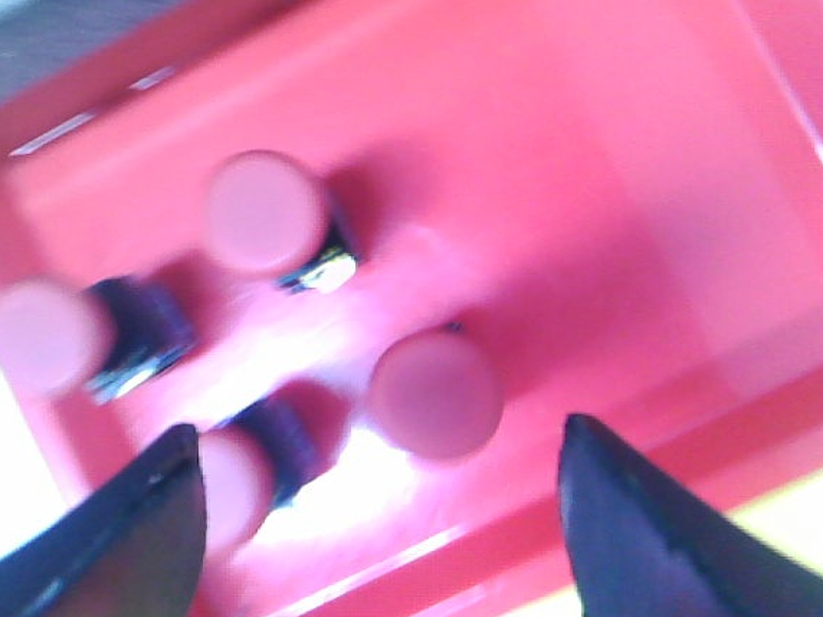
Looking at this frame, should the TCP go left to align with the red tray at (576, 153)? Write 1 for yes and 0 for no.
0
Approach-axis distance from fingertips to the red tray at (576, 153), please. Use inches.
7 inches
